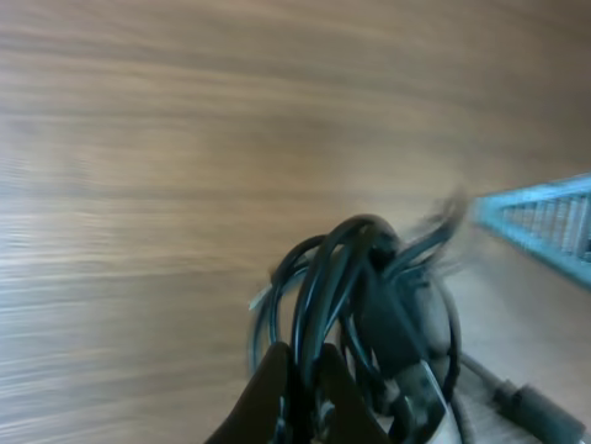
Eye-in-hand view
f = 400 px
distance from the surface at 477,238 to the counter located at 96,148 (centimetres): 33.0
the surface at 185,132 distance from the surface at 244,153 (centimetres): 4.5
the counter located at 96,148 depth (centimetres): 27.2
